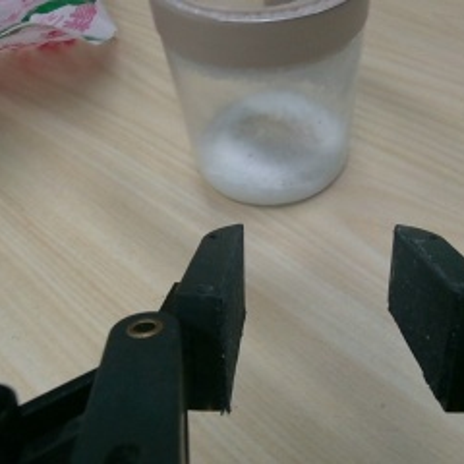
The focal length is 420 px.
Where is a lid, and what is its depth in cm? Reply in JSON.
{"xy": [223, 33], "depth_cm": 13.6}
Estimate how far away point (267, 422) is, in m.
0.148
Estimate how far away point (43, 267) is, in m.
0.185
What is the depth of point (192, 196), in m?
0.205
